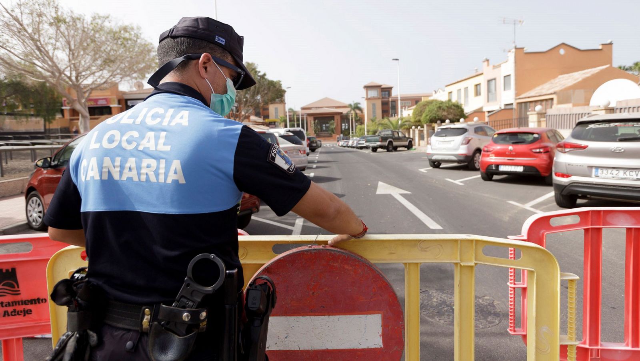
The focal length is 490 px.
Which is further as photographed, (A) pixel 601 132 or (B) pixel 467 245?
(A) pixel 601 132

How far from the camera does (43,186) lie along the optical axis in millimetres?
7992

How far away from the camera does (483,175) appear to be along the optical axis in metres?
13.6

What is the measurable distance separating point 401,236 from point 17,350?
2.29m

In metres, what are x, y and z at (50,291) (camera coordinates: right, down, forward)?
(-1.43, 0.59, 2.58)

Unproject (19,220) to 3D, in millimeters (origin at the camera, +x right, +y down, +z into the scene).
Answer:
(-5621, 755, 9070)

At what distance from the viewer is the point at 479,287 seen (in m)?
4.65

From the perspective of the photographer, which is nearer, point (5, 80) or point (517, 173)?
point (517, 173)

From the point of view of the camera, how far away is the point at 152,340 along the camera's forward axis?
4.73ft

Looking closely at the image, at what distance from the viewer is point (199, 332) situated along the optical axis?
148 centimetres

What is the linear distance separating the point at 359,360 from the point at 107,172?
138cm

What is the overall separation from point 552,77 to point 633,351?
44099 millimetres

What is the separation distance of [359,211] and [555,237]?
3.66 m

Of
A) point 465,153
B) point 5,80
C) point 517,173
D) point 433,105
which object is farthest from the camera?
point 433,105

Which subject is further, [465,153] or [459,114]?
[459,114]

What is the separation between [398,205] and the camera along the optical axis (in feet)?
31.8

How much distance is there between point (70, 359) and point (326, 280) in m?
1.02

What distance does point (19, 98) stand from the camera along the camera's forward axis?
30250 mm

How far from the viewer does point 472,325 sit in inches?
94.7

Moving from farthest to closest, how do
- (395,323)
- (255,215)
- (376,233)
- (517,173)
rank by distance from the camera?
(517,173)
(255,215)
(376,233)
(395,323)

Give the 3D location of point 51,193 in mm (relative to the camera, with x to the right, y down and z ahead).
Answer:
(-4352, 214, 7848)

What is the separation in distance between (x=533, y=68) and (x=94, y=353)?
45.8 meters

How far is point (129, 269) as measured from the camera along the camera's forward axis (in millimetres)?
1505
